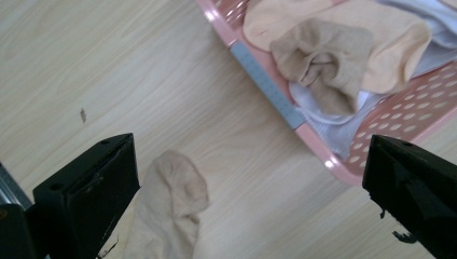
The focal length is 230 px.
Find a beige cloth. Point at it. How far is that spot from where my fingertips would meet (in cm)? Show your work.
Where the fingertips would meet: pixel (248, 145), depth: about 11.4 cm
Beige cloth: pixel (171, 200), depth: about 26.6 cm
Ahead = object depth - fingertip depth = 26.6 - 11.4 = 15.2 cm
Right of the fingertips: about -7.4 cm
Down from the fingertips: about 7.3 cm
Straight-line distance = sqrt(ahead^2 + right^2 + down^2) = sqrt(15.2^2 + (-7.4)^2 + 7.3^2) = 18.4 cm
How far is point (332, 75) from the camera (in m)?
0.201
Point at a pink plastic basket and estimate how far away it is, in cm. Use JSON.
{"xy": [412, 113], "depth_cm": 20.4}
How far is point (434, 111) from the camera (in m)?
0.185
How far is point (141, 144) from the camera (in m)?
0.265
